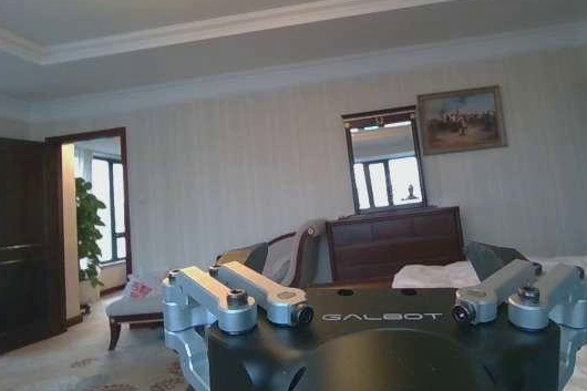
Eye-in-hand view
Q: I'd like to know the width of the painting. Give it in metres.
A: 0.81 m
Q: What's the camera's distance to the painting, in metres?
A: 4.30 m
